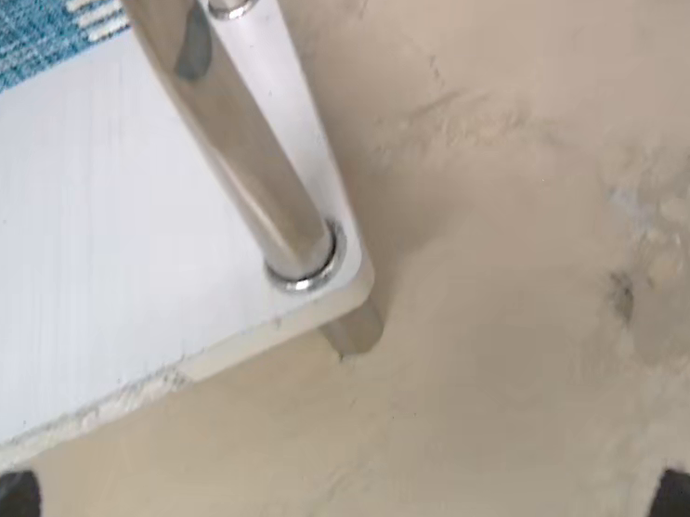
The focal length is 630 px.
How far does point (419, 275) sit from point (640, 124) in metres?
0.122

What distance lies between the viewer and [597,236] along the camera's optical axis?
0.268m

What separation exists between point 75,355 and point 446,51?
0.771ft

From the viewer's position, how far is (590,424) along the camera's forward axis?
0.783ft

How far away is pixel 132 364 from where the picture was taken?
23.2 centimetres

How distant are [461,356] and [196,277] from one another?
110 millimetres

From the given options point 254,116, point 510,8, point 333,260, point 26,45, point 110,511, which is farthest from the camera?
point 26,45

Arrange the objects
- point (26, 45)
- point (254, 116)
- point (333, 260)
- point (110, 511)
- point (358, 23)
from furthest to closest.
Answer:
point (26, 45) > point (358, 23) > point (110, 511) > point (333, 260) > point (254, 116)

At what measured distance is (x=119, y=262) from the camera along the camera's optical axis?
0.841 feet

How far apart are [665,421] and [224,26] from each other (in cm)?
25.1

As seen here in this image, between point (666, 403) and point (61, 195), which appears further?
point (61, 195)

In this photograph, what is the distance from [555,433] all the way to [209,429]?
143 millimetres

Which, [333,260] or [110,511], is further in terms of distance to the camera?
[110,511]

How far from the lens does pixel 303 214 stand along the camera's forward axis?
20.1 centimetres

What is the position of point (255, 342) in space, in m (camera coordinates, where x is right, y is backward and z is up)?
(-0.032, -0.230, -0.026)

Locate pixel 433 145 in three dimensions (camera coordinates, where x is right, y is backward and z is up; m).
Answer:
(0.045, -0.315, 0.055)

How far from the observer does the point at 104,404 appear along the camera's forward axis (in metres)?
0.232

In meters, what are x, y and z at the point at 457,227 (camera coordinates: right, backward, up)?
(0.052, -0.291, 0.015)

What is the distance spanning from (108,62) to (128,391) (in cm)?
17.6

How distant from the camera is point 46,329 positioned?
9.94 inches

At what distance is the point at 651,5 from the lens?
314 millimetres

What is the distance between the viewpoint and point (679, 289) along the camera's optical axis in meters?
0.249

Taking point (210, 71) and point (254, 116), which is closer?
point (210, 71)
